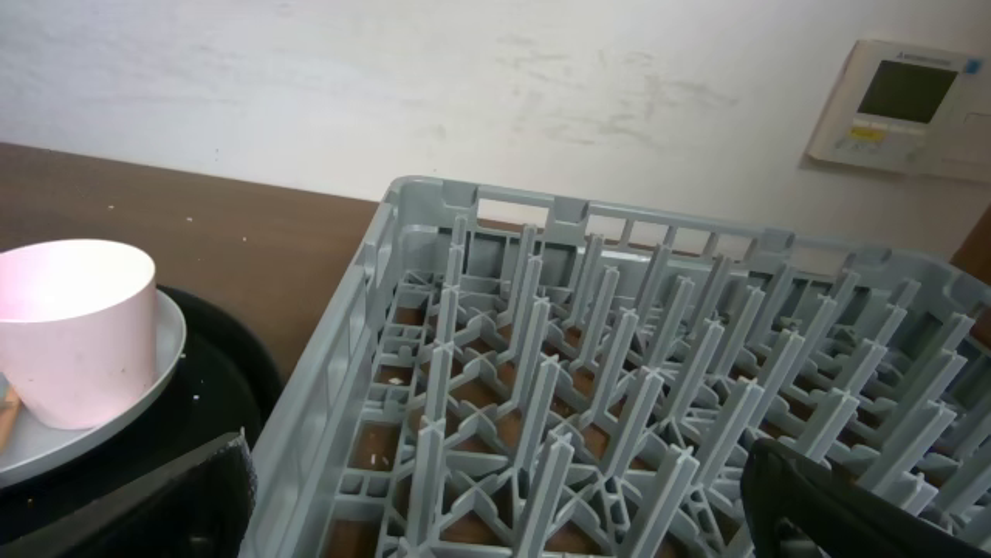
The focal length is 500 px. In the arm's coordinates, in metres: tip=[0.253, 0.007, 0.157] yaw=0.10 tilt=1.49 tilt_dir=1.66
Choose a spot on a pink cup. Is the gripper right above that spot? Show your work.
Pink cup: at (70, 349)
Going straight down, the gripper lands: below the image
Gap right in the image ≈ -0.191 m
Gap up in the image ≈ 0.124 m
Image right, in the arm's axes = (cos(yaw), sin(yaw)) = (cos(0.10), sin(0.10)) = (0.995, 0.100)
Image up, in the arm's axes = (-sin(yaw), cos(yaw)) = (-0.100, 0.995)
Move = gap right × image right + gap up × image up = -0.191 × (0.995, 0.100) + 0.124 × (-0.100, 0.995) = (-0.202, 0.104) m
New position = tip + move = (0.253, 0.007) + (-0.202, 0.104) = (0.051, 0.111) m
Length of the move = √((-0.202)² + 0.104²) = 0.227 m
Lined up (within 0.02 m)? 0.227 ≥ 0.02, so no
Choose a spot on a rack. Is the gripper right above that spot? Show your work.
Rack: at (621, 357)
Going straight down, the gripper lands: below the image
Gap right in the image ≈ 0.101 m
Gap up in the image ≈ 0.198 m
Image right, in the arm's axes = (cos(yaw), sin(yaw)) = (cos(0.10), sin(0.10)) = (0.995, 0.100)
Image up, in the arm's axes = (-sin(yaw), cos(yaw)) = (-0.100, 0.995)
Move = gap right × image right + gap up × image up = 0.101 × (0.995, 0.100) + 0.198 × (-0.100, 0.995) = (0.081, 0.207) m
New position = tip + move = (0.253, 0.007) + (0.081, 0.207) = (0.334, 0.214) m
Length of the move = √(0.081² + 0.207²) = 0.222 m
Lined up (within 0.02 m)? 0.222 ≥ 0.02, so no
